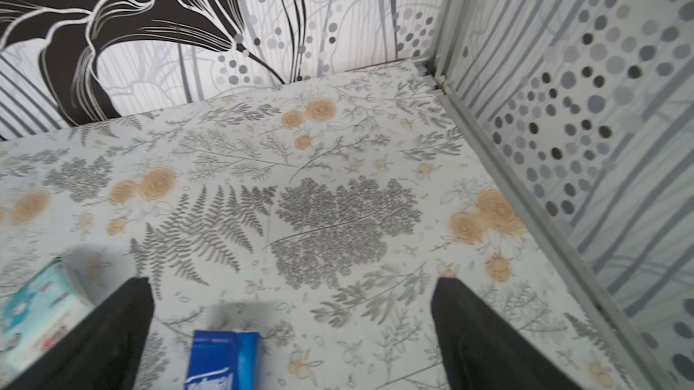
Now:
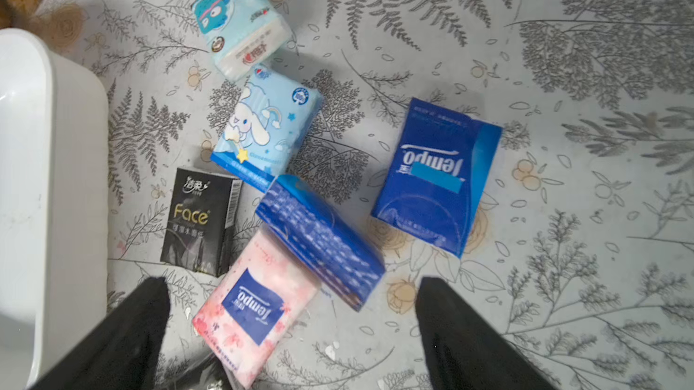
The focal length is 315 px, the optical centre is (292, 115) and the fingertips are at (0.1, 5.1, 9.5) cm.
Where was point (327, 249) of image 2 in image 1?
out of view
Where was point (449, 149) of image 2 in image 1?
[222, 367]
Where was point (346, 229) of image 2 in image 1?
out of view
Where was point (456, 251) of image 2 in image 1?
out of view
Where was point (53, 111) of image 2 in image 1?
out of view
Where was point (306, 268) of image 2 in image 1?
out of view
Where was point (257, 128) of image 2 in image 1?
out of view
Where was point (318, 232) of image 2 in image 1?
out of view
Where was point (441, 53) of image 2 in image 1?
[224, 282]
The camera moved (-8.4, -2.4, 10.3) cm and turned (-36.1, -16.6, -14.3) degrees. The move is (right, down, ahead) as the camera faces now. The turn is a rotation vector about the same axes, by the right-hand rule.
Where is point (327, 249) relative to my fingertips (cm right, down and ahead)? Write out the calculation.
In image 1: out of view, so can't triangulate
Depth ≈ 16.9 cm
Right of the camera ≈ 1.9 cm
Down from the camera ≈ 6.7 cm
From the fingertips = (right, down, depth) - fingertips = (1.9, 6.7, 16.9) - (0.1, 5.1, 9.5) = (1.8, 1.6, 7.4) cm
Between the fingers? no
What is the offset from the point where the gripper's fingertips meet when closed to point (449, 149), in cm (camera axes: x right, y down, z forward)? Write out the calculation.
In image 1: (222, 367)
Lens distortion: small
Corrected for the turn = (222, 367) rotated by (36.1, 16.6, 14.3) degrees = (297, 119)
Disparity in x = 297 - 449 = -152 px
Pixels from centre = 297 - 292 = 5 px
Depth = (focal length · move right - pixels from centre · move ahead) / disparity = (315 · (-8.4) - 5 · 10.3) / (-152) = (-2646 - 51.5) / (-152) = -2697.5 / (-152) = 17.7 cm
Right of the camera = (x - centre x) · depth / focal length = (449 - 292) · 17.7 / 315 = 8.8 cm
Down from the camera = (y - centre y) · depth / focal length = (149 - 115) · 17.7 / 315 = 1.9 cm
From the fingertips = (right, down, depth) - fingertips = (8.8, 1.9, 17.7) - (0.1, 5.1, 9.5) = (8.7, -3.2, 8.2) cm
Between the fingers? no
